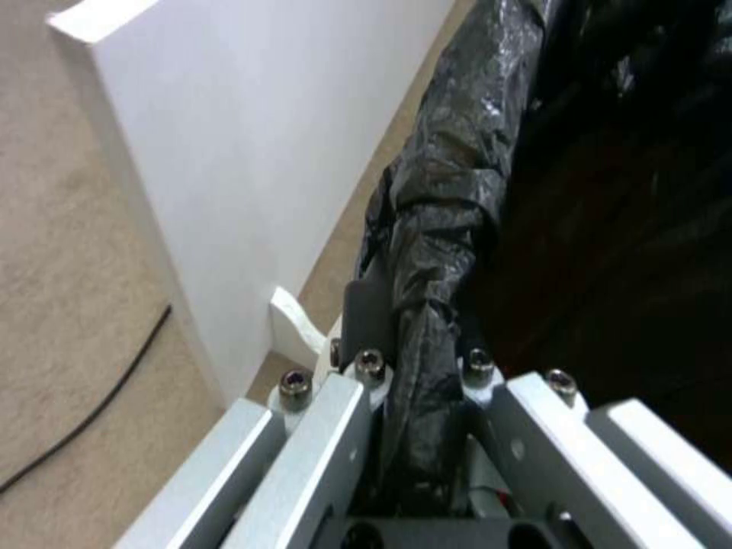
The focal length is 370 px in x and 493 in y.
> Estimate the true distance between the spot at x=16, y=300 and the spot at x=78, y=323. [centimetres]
About 10.5 cm.
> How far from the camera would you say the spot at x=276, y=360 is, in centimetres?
About 56.9 cm.
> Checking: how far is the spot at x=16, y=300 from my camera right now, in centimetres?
About 57.3 cm.
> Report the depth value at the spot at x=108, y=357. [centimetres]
About 54.6 cm.
